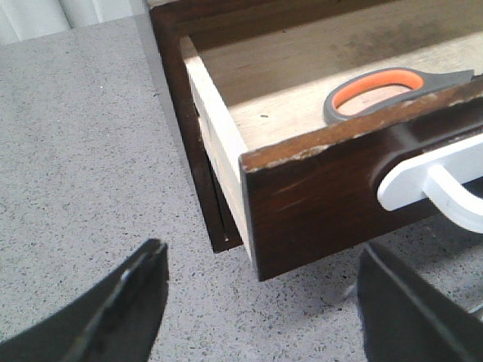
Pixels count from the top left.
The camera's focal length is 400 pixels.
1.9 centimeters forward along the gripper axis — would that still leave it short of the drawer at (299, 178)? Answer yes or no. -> Yes.
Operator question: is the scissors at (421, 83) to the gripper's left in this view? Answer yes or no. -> No.
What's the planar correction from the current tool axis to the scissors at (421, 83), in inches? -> Right by 4.3 inches, then up by 0.8 inches.
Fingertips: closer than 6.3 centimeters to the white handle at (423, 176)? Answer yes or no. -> No.
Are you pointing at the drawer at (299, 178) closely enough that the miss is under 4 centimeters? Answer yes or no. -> Yes.
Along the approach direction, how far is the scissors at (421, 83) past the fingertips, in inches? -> Around 6.7 inches.
